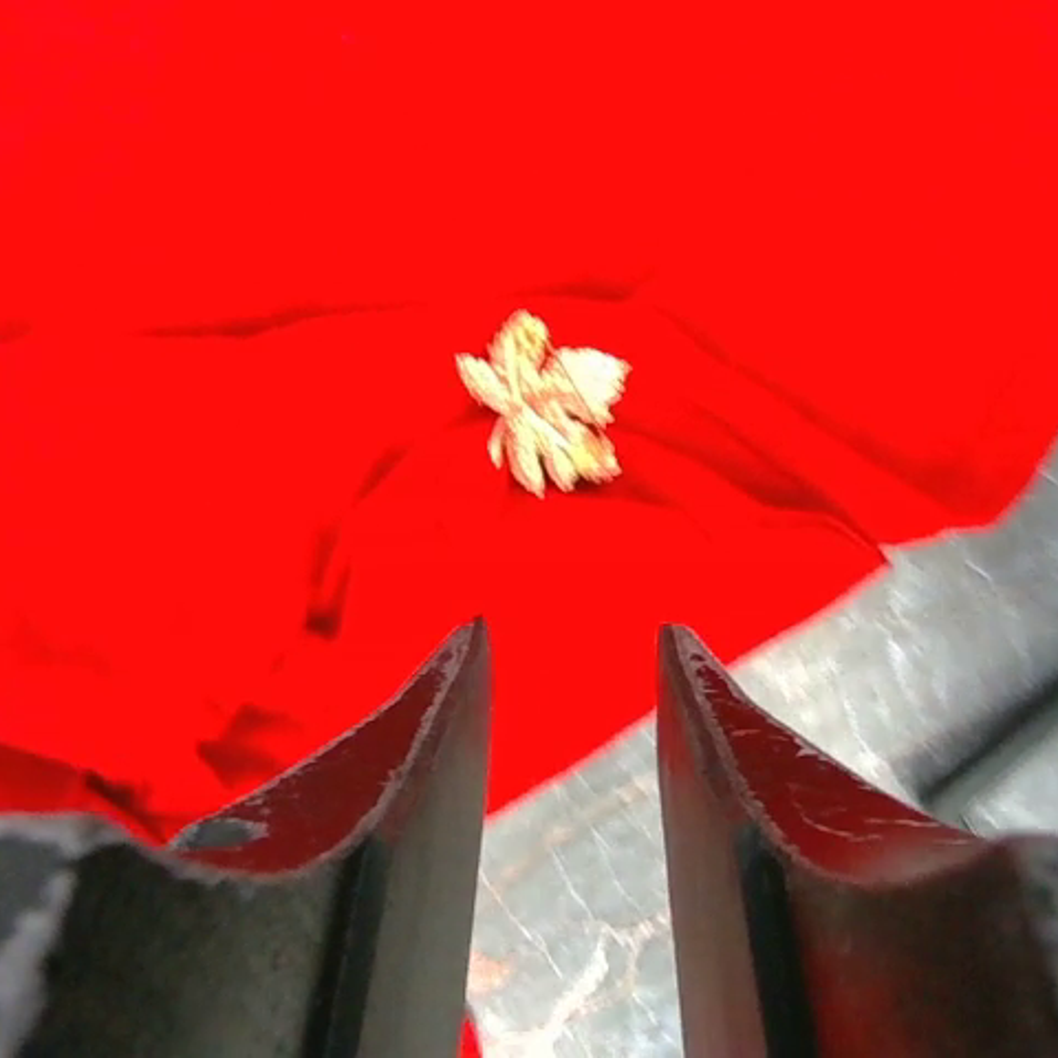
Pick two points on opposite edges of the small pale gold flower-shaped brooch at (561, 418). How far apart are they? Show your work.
True size ~ 4.1 cm
Endpoints: (521, 310), (586, 484)
Size in the image = sqrt((586 - 521)**2 + (484 - 310)**2) = 186 px
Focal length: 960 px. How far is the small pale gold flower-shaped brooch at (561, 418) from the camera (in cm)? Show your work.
Distance = focal length * true size / size in the image = 960 * 4.1 / 186 = 21.2 cm
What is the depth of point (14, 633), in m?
0.18
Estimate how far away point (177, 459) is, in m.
0.19
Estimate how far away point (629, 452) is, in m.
0.22
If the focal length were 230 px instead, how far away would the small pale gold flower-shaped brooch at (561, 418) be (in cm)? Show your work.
Distance = focal length * true size / size in the image = 230 * 4.1 / 186 = 5.1 cm
